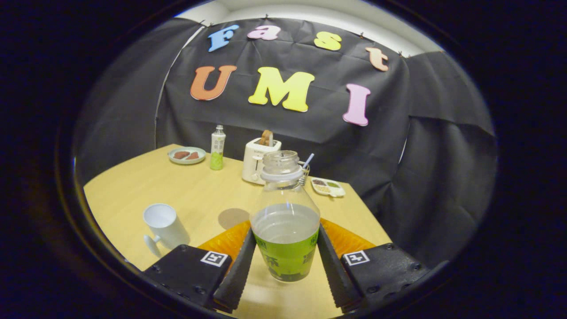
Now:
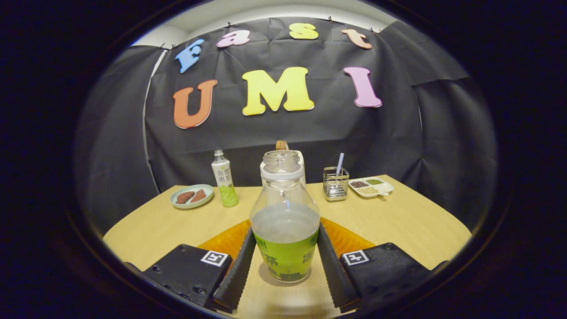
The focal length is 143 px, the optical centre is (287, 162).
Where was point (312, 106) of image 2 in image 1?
[305, 109]
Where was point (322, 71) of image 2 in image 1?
[327, 81]
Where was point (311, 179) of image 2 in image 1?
hidden
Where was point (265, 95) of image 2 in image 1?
[271, 90]
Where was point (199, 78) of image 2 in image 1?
[223, 60]
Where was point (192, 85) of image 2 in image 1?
[215, 65]
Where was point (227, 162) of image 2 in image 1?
[223, 135]
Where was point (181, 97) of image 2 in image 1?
[203, 73]
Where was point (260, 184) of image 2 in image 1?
[243, 159]
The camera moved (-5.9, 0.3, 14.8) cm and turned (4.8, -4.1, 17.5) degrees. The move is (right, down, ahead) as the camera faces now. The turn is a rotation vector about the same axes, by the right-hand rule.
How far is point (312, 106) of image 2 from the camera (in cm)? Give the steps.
Same point in image 1: (305, 109)
Lens distortion: too large to triangulate
Depth ~ 60.9 cm
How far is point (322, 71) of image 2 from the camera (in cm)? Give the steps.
Same point in image 1: (327, 81)
Lens distortion: too large to triangulate
Depth ~ 57.2 cm
